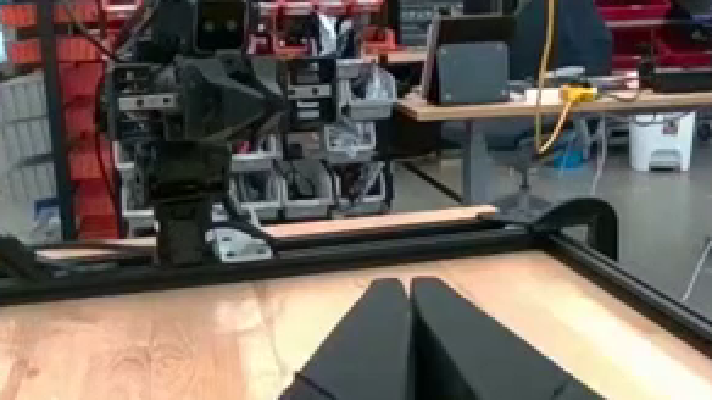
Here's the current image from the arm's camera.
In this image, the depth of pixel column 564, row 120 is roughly 94.5 in.
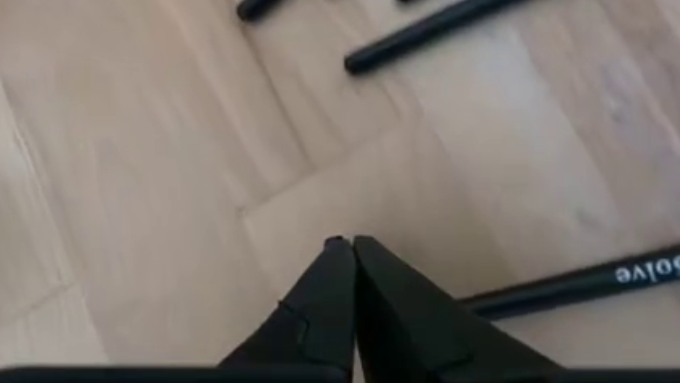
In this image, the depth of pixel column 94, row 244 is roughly 4.4 in.
